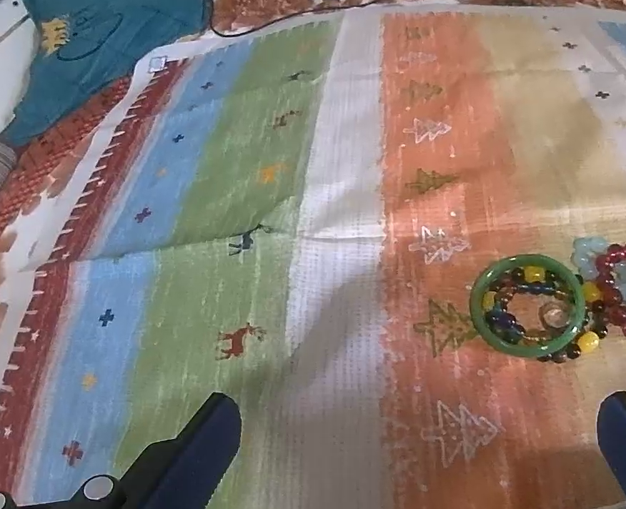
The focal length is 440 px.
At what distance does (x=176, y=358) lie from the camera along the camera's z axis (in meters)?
0.30

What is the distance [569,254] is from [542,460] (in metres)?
0.15

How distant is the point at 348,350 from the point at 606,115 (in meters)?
0.33

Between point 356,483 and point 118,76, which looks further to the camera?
point 118,76

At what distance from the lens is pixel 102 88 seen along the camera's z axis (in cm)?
65.4

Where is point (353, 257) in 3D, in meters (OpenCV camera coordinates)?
(0.028, 0.002, 0.310)

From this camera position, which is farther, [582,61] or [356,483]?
[582,61]

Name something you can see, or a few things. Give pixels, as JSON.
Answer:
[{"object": "green bangle", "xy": [528, 316]}]

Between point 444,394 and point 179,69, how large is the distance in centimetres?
59.4

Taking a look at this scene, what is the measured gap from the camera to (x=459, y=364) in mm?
244

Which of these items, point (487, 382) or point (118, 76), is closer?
point (487, 382)

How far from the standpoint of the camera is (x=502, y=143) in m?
0.35

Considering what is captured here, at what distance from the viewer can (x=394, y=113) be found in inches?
15.89

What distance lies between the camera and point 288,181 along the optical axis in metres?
0.37

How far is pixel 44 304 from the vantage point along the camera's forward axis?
0.37m

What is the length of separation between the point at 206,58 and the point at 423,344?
1.799ft

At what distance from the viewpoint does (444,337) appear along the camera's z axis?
0.26 meters

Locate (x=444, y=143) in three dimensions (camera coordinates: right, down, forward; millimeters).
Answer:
(112, -99, 364)
